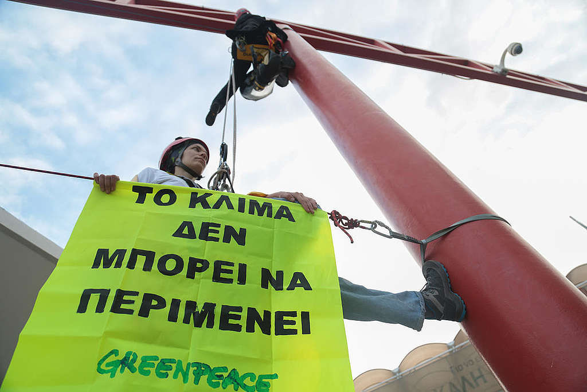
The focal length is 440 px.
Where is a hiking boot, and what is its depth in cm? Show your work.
Position in the image: (440, 294)
Opposite edges: (427, 261), (451, 321)
Apparent span = sqrt((451 - 427)^2 + (321 - 261)^2) = 65 px
Physical span: about 24.0 cm
Distance from the camera = focal length * physical span / apparent span = 440 * 24.0 / 65 = 162.5 cm
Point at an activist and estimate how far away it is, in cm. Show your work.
Position in the image: (352, 295)
Opposite edges: (94, 175), (461, 319)
Apparent span = sqrt((461 - 94)^2 + (319 - 175)^2) = 394 px
Physical span: about 150.3 cm
Distance from the camera = focal length * physical span / apparent span = 440 * 150.3 / 394 = 167.8 cm
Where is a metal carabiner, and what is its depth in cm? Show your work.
Position in the image: (392, 233)
Opposite edges: (371, 225), (421, 243)
Apparent span = sqrt((421 - 371)^2 + (243 - 225)^2) = 53 px
Physical span: about 22.2 cm
Distance from the camera = focal length * physical span / apparent span = 440 * 22.2 / 53 = 184.3 cm
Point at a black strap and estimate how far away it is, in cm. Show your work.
Position in the image: (430, 237)
Opposite edges: (333, 219), (509, 222)
Apparent span = sqrt((509 - 333)^2 + (222 - 219)^2) = 176 px
Physical span: about 72.5 cm
Distance from the camera = focal length * physical span / apparent span = 440 * 72.5 / 176 = 181.2 cm
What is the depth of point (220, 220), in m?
1.644
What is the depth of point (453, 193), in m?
1.864
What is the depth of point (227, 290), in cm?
144.5
